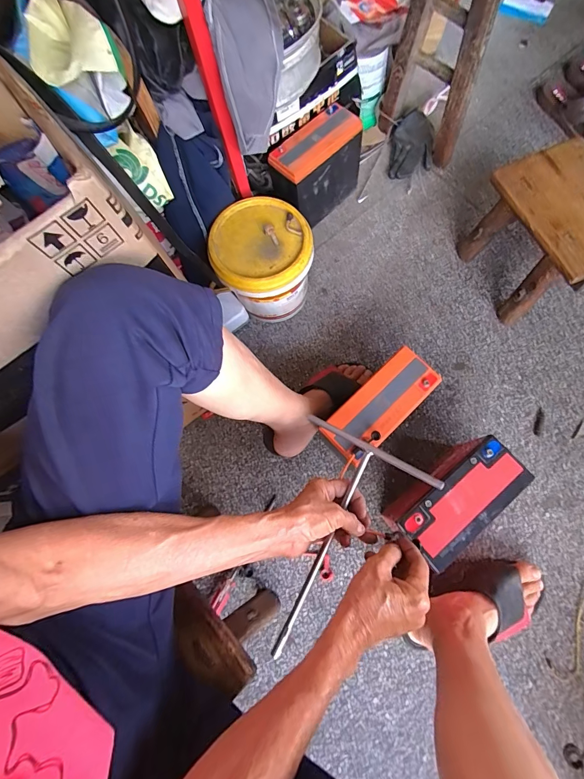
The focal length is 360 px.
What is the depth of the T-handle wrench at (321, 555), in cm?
45.2
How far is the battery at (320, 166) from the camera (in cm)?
73.4
